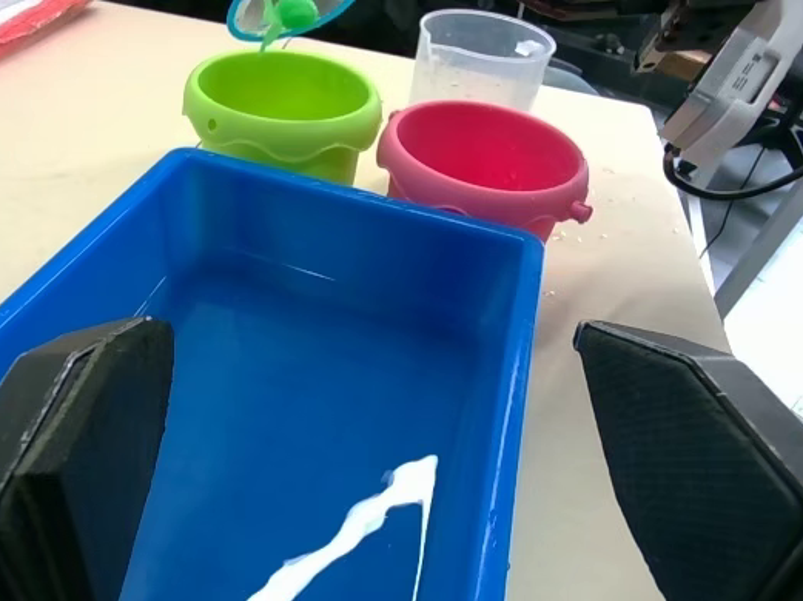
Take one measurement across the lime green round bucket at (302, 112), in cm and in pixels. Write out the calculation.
Physical span ≈ 10.6 cm
Endpoints: (186, 83), (376, 131)
Span in the image = √((376 − 186)² + (131 − 83)²) = 196 px
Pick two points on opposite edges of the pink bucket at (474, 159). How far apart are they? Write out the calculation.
Physical span ≈ 10.7 cm
Endpoints: (383, 133), (586, 191)
Span in the image = √((586 − 383)² + (191 − 133)²) = 211 px
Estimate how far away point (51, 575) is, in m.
0.06
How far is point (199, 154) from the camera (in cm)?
30.1
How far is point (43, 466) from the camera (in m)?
0.06
